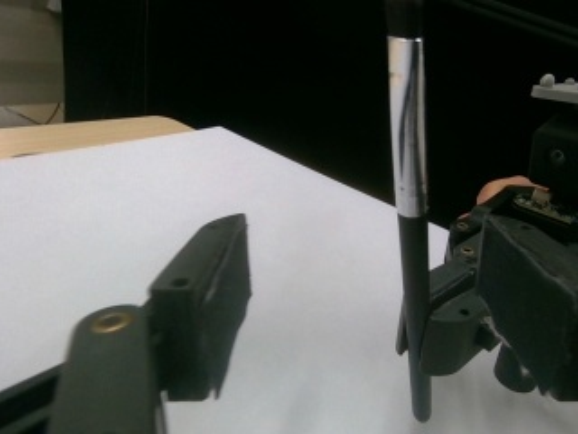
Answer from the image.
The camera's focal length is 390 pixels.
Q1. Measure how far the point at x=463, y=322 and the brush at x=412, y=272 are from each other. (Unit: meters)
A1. Estimated: 0.028 m.

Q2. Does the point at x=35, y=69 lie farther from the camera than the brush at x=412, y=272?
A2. Yes.

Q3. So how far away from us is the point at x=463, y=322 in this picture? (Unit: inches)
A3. Estimated at 4.5 in.

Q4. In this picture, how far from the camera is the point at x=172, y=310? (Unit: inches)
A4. About 2.6 in.

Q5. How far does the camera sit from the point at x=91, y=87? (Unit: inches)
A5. Roughly 51.2 in from the viewpoint.

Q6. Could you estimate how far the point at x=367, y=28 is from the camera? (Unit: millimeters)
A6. It's about 1020 mm away.

